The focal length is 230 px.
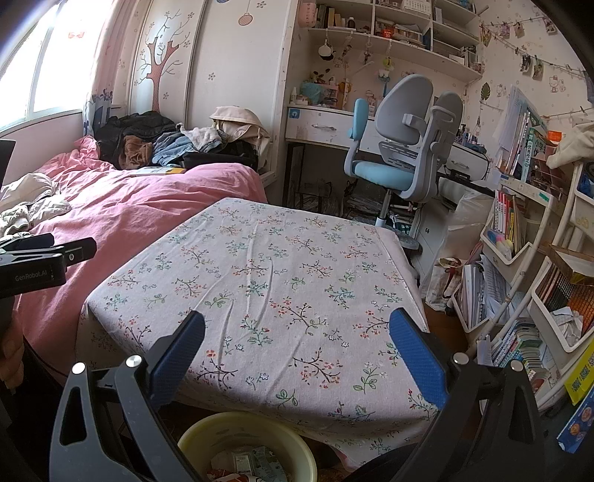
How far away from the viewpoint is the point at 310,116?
1.053m

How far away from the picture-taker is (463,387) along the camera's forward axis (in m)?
0.048

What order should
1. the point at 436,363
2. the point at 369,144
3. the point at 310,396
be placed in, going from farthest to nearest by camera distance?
the point at 369,144, the point at 310,396, the point at 436,363

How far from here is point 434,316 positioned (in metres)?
0.888

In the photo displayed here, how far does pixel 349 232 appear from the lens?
1.715 feet

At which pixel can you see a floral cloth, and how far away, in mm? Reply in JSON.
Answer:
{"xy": [282, 281], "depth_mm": 340}

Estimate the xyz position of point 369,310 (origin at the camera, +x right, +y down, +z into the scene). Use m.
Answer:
(0.102, 0.085, 0.300)

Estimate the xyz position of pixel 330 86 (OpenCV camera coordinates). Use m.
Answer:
(0.220, -1.073, 1.222)

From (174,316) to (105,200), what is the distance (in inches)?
18.88

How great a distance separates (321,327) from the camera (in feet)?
0.876

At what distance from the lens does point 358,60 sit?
1.149m

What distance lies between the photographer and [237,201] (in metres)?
0.594

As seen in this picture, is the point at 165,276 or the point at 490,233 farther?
the point at 490,233

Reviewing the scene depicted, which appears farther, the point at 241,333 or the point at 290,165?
the point at 290,165

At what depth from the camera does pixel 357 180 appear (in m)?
1.493

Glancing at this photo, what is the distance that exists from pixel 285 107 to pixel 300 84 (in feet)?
1.001

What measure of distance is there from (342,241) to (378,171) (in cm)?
48.6

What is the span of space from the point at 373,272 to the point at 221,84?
129.5 centimetres

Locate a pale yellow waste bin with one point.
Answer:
(245,445)
